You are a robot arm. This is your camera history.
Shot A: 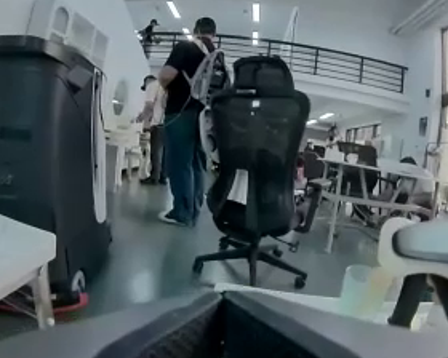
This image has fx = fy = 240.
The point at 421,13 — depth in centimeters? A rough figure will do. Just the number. 394
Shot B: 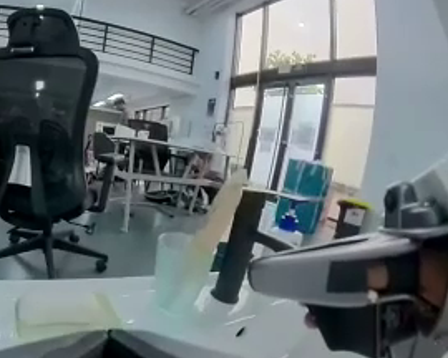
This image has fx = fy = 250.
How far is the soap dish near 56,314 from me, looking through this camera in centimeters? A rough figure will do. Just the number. 21
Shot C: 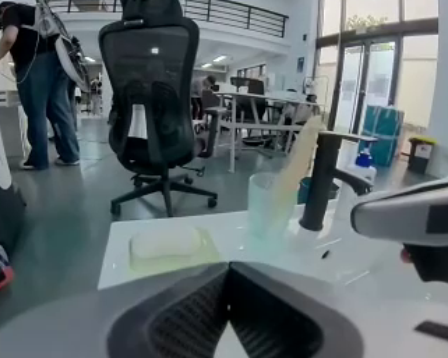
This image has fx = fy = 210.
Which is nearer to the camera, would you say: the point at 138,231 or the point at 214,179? point at 138,231
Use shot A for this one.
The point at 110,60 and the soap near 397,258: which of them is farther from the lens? point at 110,60
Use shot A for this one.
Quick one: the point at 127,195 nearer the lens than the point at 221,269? No.
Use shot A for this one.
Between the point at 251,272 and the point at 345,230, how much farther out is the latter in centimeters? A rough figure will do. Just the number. 121
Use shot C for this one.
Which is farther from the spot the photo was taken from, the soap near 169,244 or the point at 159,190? point at 159,190
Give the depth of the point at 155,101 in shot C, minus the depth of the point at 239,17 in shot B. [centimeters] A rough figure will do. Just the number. -518
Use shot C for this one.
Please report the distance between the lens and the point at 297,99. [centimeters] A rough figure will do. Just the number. 205
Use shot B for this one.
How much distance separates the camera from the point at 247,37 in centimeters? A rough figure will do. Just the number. 593
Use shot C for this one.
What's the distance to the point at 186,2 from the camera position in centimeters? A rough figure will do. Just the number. 426
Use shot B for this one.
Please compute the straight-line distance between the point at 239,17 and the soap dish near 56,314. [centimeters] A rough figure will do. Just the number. 717
